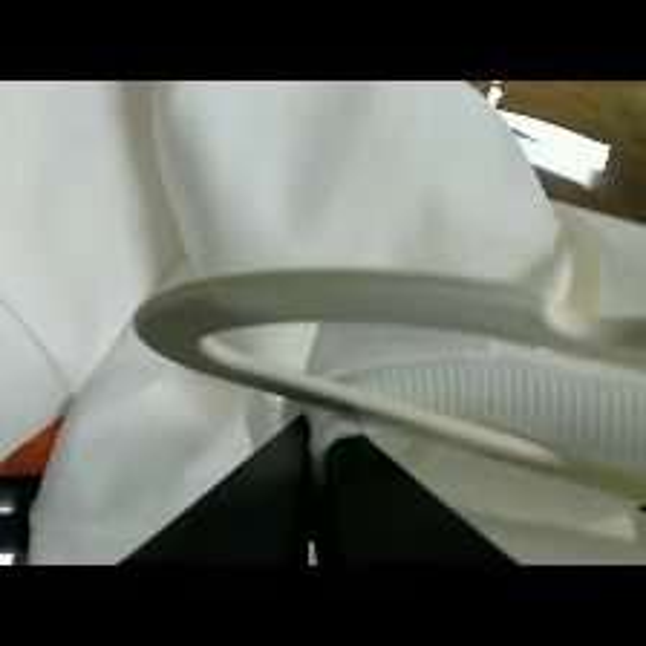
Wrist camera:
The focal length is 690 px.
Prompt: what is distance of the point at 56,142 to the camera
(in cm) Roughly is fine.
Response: 24

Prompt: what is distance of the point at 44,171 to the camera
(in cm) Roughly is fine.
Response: 24

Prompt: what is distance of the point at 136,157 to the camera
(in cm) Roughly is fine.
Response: 26

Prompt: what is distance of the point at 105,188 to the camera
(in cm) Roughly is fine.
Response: 25

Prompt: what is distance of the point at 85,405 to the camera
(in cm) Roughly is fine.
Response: 27

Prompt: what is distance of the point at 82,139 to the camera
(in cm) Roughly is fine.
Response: 24

